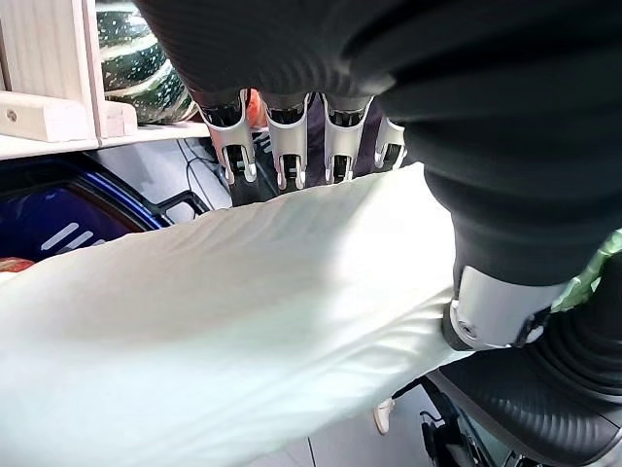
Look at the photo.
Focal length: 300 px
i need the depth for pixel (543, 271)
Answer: 7.2cm
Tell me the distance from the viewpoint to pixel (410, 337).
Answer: 11.5cm
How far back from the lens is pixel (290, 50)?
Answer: 6.3cm
